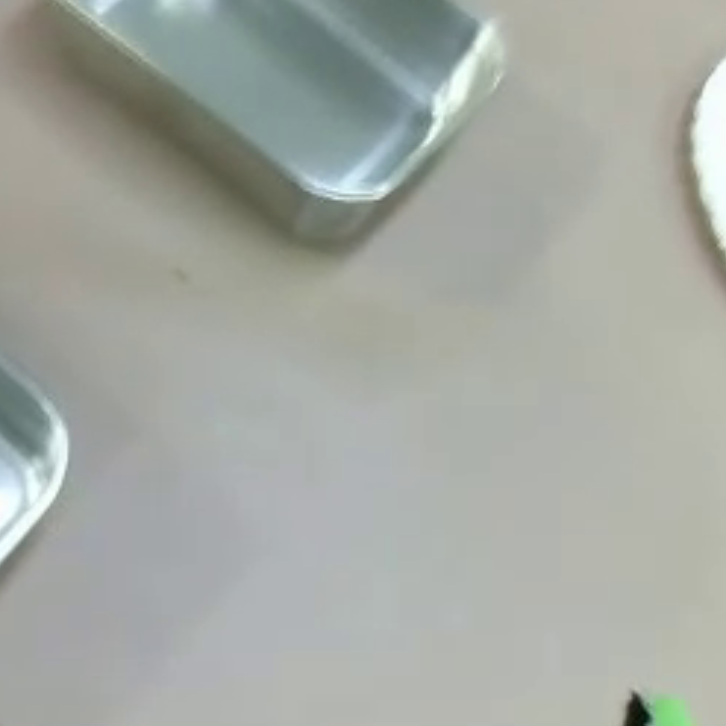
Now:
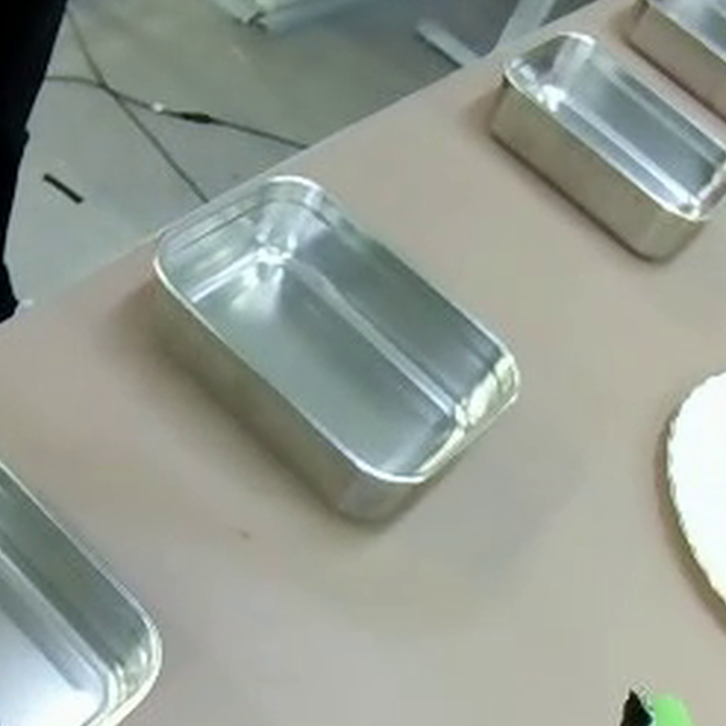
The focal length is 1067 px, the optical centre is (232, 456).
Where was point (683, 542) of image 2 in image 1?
[715, 245]
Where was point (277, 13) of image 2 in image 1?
out of view
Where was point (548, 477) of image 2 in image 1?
[551, 173]
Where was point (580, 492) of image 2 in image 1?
[591, 189]
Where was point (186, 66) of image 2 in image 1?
out of view
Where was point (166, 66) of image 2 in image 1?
out of view
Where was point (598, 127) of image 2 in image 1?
out of view
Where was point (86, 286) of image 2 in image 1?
out of view
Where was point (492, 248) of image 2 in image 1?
out of view
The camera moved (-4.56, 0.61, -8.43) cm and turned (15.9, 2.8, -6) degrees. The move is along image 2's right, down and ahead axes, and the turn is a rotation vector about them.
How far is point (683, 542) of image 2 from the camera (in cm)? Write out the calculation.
In image 1: (715, 245)
Lens distortion: too large to triangulate
Depth by eye ≈ 58.9 cm
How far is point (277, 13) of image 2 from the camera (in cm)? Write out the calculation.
In image 1: out of view, so can't triangulate
Depth by eye ≈ 228.1 cm
